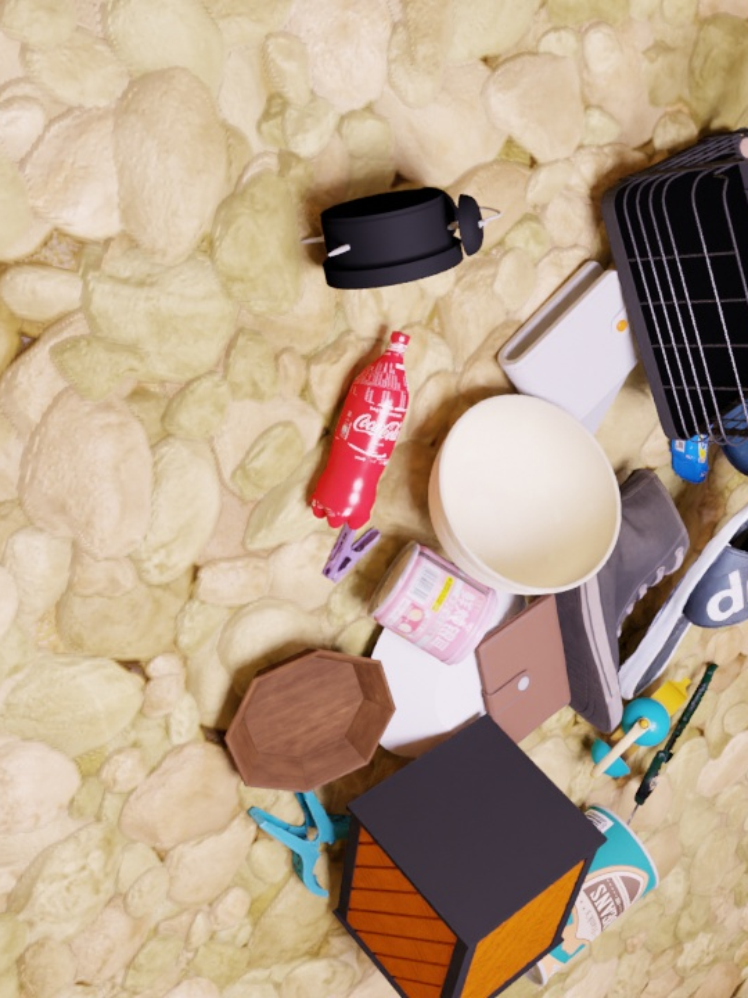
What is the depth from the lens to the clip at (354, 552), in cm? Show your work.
Edge pixels: (374, 527), (328, 579)
True size across the view: about 5.1 cm
Size in pixels = sqrt((374 - 328)^2 + (579 - 527)^2) = 69 px
Focal length: about 1270 px
Depth = focal length * true size / size in pixels = 1270 * 5.1 / 69 = 93.9 cm
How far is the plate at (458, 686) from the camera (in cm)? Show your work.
Edge pixels: (522, 600), (386, 749)
True size across the view: about 16.3 cm
Size in pixels = sqrt((522 - 386)^2 + (749 - 600)^2) = 202 px
Depth = focal length * true size / size in pixels = 1270 * 16.3 / 202 = 102.5 cm
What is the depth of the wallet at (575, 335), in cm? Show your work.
Edge pixels: (614, 270), (539, 398)
True size across the view: about 11.5 cm
Size in pixels = sqrt((614 - 539)^2 + (398 - 270)^2) = 148 px
Depth = focal length * true size / size in pixels = 1270 * 11.5 / 148 = 98.7 cm
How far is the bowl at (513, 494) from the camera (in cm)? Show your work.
Edge pixels: (525, 394), (525, 595)
True size across the view: about 14.9 cm
Size in pixels = 595 - 394 = 201 px
Depth = focal length * true size / size in pixels = 1270 * 14.9 / 201 = 94.1 cm
